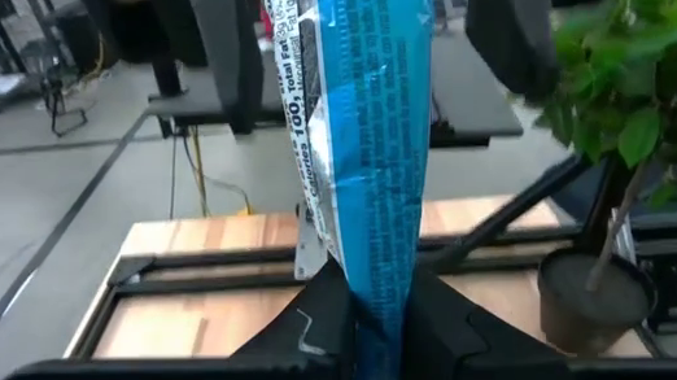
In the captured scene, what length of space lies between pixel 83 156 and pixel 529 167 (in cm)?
271.6

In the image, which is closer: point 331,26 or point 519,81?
point 331,26

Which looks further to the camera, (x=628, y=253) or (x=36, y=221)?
(x=36, y=221)

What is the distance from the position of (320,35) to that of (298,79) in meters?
0.010

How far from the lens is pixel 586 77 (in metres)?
0.326

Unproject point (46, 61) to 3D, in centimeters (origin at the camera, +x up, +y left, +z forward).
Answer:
(110.6, 251.9, 355.7)

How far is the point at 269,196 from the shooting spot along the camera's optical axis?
2.151m

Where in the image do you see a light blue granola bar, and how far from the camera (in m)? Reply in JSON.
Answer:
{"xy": [359, 153], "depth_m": 0.076}

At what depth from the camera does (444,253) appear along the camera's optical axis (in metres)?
0.615

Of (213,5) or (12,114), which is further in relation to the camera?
(12,114)

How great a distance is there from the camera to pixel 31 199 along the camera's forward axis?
239.5 cm

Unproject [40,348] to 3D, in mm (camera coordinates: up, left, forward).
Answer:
(-606, 1139, 1562)

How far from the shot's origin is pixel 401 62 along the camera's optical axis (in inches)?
2.78

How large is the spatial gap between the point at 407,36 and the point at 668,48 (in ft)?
1.073

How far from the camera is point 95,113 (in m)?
3.283

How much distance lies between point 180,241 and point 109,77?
12.631 feet

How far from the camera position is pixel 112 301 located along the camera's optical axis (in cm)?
62.8

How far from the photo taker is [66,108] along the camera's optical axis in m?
3.375
